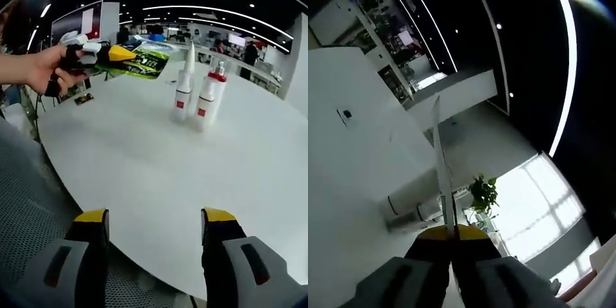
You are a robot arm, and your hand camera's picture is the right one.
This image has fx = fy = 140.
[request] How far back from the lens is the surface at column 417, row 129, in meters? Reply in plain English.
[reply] From the viewpoint of this photo, the surface at column 417, row 129 is 1.07 m away.
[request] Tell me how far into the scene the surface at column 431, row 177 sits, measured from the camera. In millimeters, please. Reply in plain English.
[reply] The range from the camera to the surface at column 431, row 177 is 217 mm.
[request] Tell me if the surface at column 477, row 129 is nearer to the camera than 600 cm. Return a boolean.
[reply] True
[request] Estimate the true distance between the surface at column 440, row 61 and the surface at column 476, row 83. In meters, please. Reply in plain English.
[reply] The surface at column 440, row 61 and the surface at column 476, row 83 sit about 3.89 m from each other.
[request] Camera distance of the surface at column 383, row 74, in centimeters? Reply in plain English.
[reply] The camera sees the surface at column 383, row 74 at a depth of 274 cm.
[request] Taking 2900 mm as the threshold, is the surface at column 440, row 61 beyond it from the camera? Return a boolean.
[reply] True
